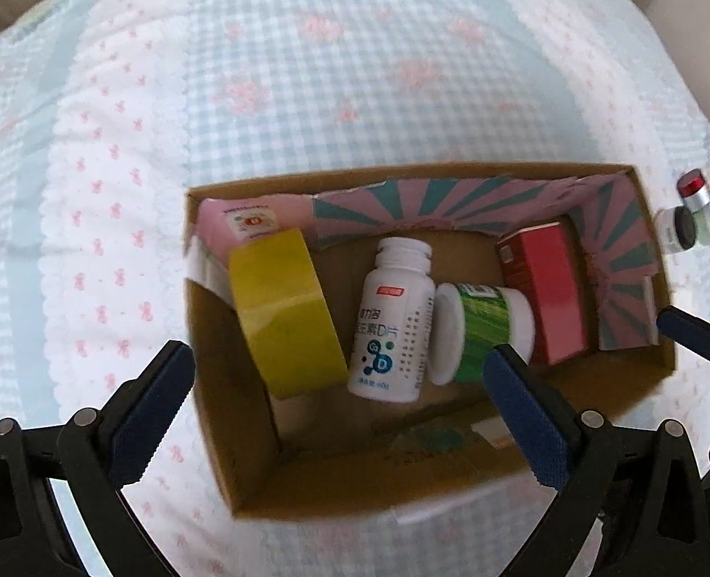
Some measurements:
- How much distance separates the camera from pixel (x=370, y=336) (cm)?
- Around 21.1 cm.
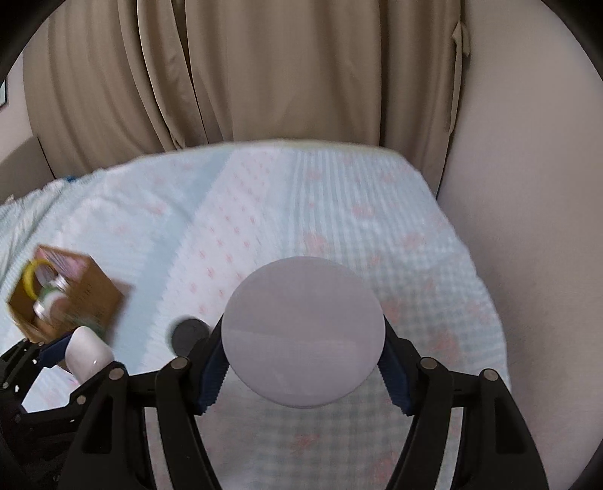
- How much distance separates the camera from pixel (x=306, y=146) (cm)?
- Around 58.9 cm.
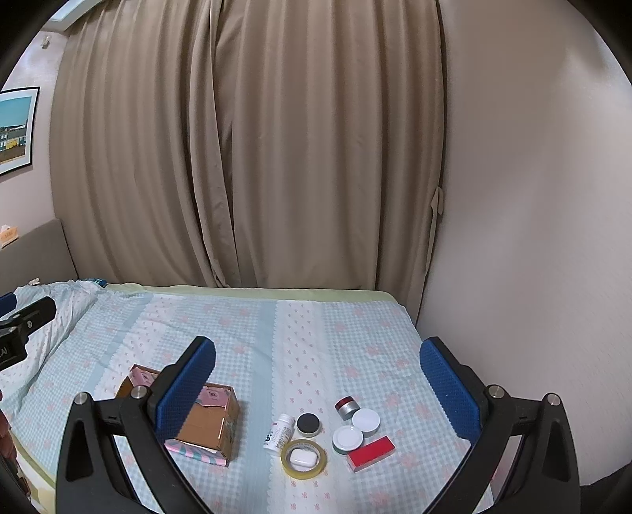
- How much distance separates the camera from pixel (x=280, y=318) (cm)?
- Around 84.9 cm.
